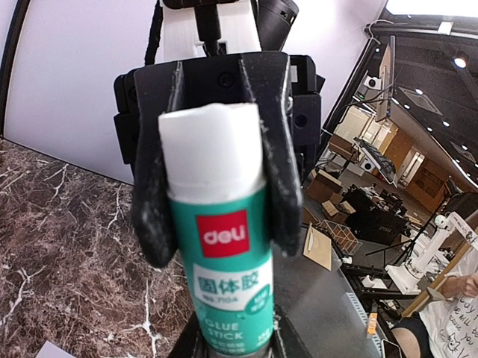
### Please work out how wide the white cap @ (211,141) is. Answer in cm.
I'd put it at 2.0 cm.

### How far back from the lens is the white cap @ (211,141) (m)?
About 0.046 m from the camera.

